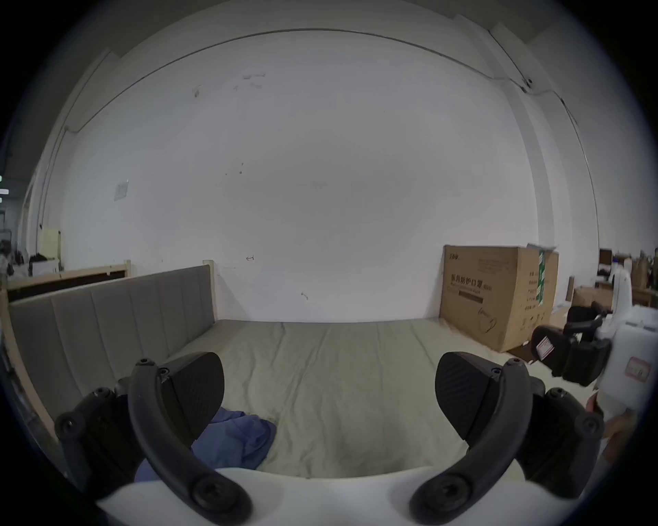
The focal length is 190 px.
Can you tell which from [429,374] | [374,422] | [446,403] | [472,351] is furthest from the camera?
[472,351]

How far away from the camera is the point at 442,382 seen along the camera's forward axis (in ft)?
0.24

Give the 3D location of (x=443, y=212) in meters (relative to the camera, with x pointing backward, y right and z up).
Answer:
(-1.160, 0.785, 0.353)

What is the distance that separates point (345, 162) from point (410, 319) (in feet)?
3.57

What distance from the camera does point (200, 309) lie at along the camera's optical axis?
2.918 feet

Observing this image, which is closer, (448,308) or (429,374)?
(429,374)

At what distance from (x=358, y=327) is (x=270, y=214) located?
83.2 cm

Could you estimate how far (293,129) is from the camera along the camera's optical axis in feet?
3.45

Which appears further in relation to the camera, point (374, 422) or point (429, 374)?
point (429, 374)

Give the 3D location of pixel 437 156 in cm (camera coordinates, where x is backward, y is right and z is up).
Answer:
(-112.2, 77.5, 77.2)

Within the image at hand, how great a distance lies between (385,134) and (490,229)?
109.7 centimetres

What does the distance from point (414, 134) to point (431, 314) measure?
128.1 centimetres

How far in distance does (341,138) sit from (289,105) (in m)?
0.45

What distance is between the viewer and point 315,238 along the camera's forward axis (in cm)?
112.1

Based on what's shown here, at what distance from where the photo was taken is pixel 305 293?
1143 millimetres

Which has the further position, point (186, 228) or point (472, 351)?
point (186, 228)

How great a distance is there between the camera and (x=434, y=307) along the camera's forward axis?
121.1 cm

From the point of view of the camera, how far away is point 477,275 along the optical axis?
0.85 metres

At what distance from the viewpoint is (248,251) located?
1.10 metres

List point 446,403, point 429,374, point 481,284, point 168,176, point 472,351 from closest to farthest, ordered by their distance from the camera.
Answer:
point 446,403 < point 429,374 < point 472,351 < point 481,284 < point 168,176

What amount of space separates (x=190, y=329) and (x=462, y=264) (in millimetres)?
1539

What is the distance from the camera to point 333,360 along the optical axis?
0.73 m

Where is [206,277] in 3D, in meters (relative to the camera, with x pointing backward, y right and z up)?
(-0.988, -0.712, -0.077)
